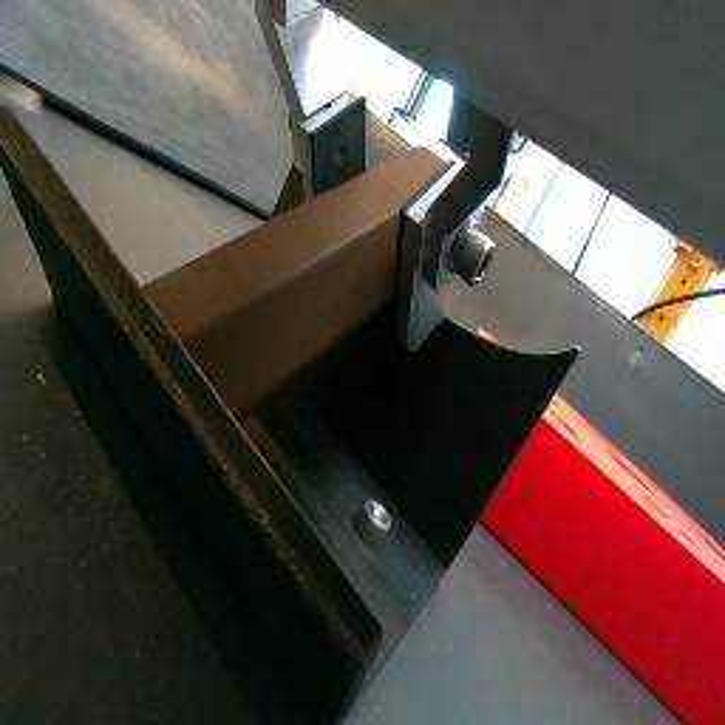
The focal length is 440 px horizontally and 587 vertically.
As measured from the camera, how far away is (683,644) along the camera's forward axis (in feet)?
0.64

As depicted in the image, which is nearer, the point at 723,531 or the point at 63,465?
the point at 63,465

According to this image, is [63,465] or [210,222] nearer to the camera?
[63,465]

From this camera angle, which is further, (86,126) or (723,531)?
(723,531)

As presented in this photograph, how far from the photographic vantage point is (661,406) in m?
0.49

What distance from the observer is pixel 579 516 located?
204mm

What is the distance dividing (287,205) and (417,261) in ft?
0.27

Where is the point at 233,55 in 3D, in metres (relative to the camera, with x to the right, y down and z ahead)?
(-0.112, -0.213, 0.406)

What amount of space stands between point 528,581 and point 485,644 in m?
0.07

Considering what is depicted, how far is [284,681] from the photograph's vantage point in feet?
0.28

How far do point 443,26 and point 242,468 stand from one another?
0.194ft

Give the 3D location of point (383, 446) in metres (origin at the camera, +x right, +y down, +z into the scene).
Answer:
(0.010, 0.022, 0.158)

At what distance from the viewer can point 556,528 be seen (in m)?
0.21

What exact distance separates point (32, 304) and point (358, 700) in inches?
4.65

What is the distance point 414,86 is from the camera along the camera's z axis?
8.454 ft

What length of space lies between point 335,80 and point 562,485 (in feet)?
0.54

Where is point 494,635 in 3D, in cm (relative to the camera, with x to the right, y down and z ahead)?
(4.8, 7.1, 15.1)

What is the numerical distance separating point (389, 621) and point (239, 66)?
41.2 cm

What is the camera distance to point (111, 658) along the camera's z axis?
0.07 meters

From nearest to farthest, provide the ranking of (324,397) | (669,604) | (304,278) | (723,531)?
(304,278)
(324,397)
(669,604)
(723,531)

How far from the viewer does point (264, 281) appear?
99 millimetres

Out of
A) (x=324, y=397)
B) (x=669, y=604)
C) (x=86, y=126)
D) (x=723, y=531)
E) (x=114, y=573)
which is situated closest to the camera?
(x=114, y=573)

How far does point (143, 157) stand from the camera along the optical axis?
310 mm
